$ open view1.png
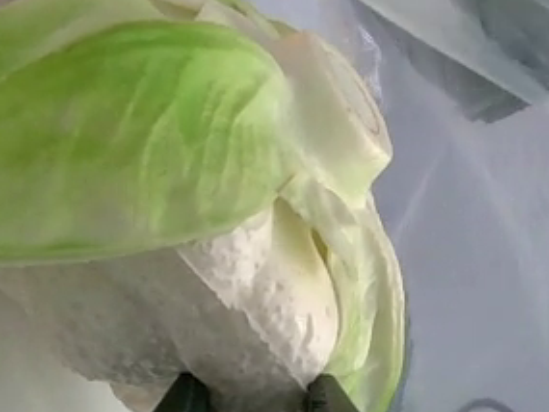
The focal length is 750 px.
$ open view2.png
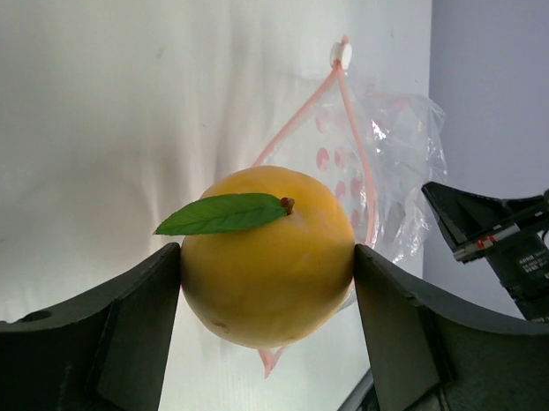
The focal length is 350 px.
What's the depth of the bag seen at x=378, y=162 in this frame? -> 0.485 metres
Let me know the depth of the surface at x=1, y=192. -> 0.145 metres
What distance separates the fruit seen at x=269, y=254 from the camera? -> 0.117 metres
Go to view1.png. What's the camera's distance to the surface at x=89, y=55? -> 0.121 metres
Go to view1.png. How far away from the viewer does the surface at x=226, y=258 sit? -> 0.120 metres
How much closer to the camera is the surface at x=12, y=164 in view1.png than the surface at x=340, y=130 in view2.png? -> 0.275 metres
